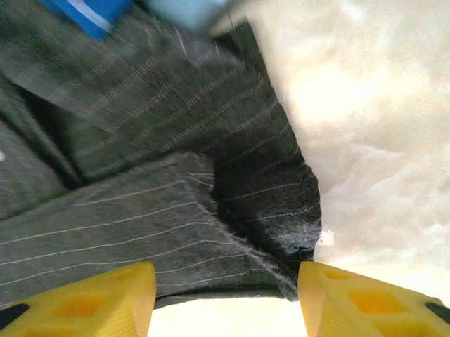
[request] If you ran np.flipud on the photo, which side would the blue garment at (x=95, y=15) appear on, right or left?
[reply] left
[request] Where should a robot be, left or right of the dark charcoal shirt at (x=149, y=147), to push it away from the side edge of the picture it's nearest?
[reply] left
